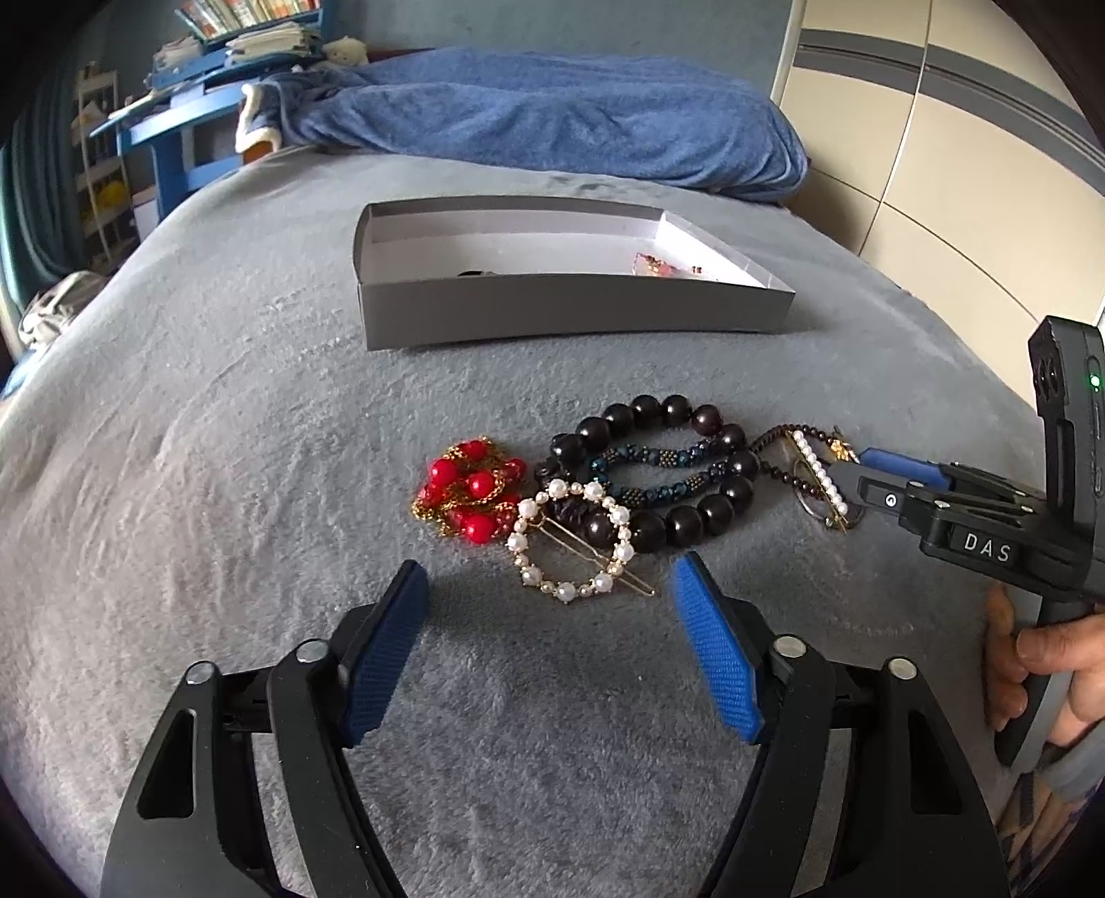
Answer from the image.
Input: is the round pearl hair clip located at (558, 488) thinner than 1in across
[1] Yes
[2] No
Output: 2
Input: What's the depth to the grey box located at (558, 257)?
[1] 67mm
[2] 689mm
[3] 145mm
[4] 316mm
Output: 4
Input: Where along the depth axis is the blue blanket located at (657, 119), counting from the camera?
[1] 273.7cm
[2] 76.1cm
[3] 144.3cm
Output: 2
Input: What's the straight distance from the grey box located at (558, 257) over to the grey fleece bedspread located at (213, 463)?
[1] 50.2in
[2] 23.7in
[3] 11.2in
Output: 3
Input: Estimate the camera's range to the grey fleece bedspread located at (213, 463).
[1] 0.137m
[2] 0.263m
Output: 1
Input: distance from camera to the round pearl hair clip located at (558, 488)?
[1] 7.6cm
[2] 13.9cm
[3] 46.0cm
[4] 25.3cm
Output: 2
